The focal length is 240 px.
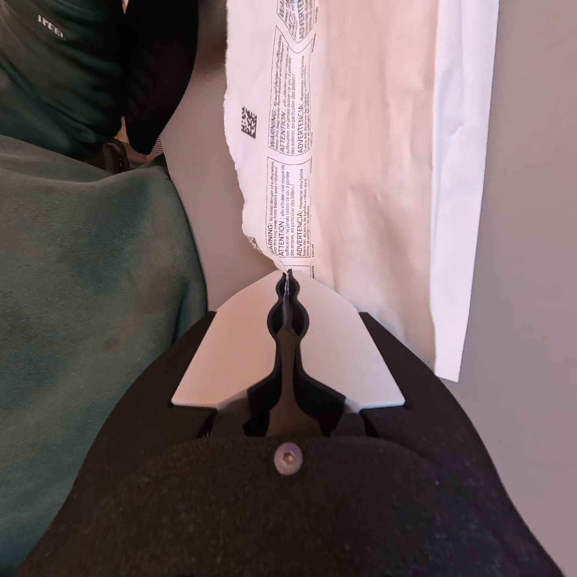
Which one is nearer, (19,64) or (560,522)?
(560,522)

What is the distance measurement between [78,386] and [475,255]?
23.2cm

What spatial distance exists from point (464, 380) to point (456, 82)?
102 millimetres

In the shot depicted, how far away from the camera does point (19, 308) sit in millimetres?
155

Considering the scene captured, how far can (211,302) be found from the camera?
0.223 meters

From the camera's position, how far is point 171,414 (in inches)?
2.41

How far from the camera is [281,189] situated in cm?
12.7

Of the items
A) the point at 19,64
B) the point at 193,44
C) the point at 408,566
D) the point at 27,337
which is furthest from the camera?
the point at 19,64

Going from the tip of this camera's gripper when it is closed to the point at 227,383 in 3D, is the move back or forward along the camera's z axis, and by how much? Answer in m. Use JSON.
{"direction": "back", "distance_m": 0.076}

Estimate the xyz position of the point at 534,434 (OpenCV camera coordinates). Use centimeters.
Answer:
(8.1, 4.8, 8.0)

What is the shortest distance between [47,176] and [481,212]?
298 millimetres

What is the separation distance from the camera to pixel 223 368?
0.073 m

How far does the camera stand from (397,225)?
0.090m

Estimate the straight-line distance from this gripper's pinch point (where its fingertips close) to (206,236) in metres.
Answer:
0.111

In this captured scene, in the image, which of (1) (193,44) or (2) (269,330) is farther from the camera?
(1) (193,44)

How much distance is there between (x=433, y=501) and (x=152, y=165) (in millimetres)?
359

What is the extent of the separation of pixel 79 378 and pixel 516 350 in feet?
0.768

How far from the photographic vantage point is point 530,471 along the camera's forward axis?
82mm

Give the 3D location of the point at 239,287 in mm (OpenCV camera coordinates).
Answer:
(-39, -1, 190)

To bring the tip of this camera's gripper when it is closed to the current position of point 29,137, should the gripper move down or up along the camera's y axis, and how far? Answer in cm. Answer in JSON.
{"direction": "up", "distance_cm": 15.7}

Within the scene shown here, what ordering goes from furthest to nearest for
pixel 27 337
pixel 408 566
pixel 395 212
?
pixel 27 337
pixel 395 212
pixel 408 566

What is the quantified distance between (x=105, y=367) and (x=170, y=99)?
239 mm

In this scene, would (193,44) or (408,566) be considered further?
(193,44)

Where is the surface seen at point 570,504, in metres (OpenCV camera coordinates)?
(0.088, 0.068, 0.076)

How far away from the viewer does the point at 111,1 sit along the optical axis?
0.754 feet

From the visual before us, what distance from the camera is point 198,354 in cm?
7.7

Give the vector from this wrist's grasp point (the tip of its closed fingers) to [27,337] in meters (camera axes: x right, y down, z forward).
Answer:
(-0.166, 0.040, 0.010)
